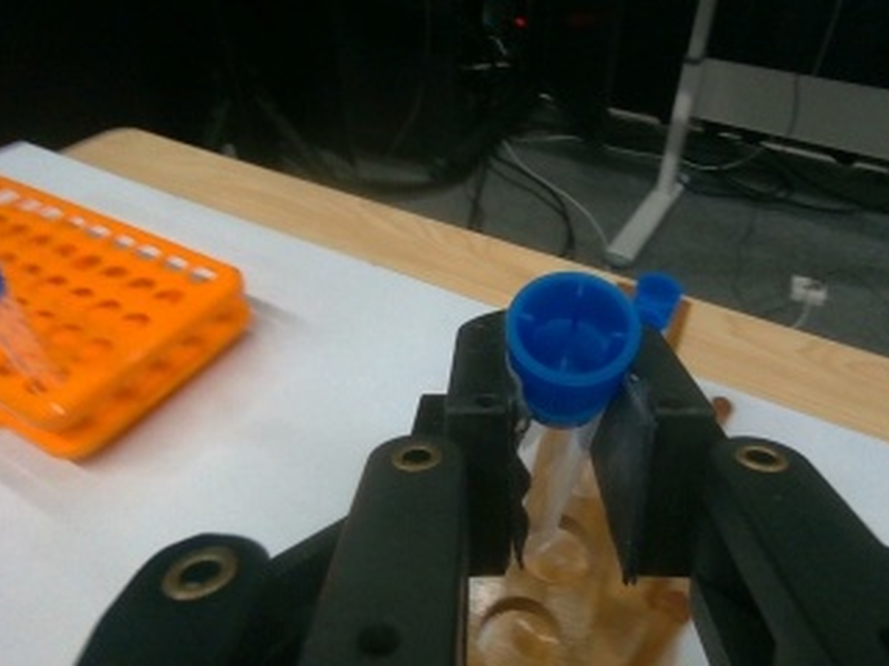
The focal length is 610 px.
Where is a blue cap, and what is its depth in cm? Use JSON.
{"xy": [562, 303], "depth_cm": 8.6}
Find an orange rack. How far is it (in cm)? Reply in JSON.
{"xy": [131, 303], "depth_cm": 31.7}
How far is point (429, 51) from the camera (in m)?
1.441
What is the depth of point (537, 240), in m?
1.588
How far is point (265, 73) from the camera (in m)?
1.491
